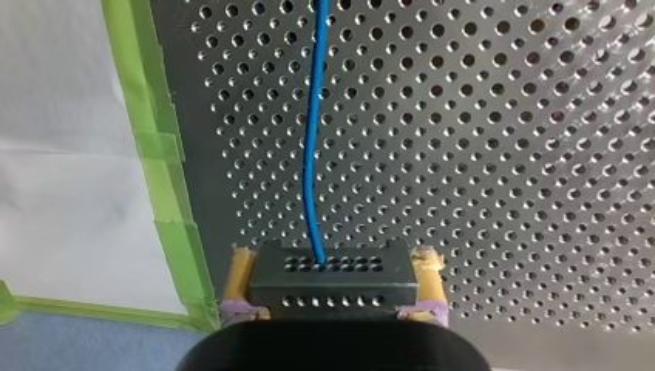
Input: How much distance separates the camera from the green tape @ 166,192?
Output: 0.421 m
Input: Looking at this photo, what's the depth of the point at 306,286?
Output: 0.108 m
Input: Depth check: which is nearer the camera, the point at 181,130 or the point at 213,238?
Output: the point at 181,130
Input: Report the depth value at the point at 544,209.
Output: 0.354 m
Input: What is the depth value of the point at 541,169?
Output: 0.337 m
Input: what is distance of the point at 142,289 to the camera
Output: 0.505 m
